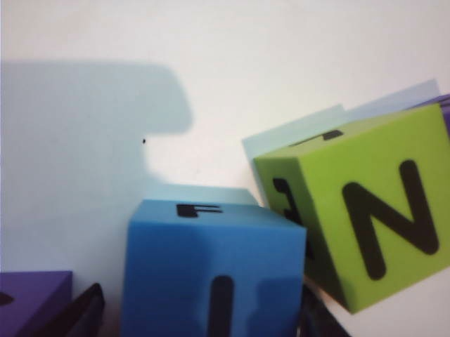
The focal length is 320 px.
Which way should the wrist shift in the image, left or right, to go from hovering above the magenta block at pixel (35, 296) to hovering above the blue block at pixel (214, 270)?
right
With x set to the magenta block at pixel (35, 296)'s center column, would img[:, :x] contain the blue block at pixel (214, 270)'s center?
no
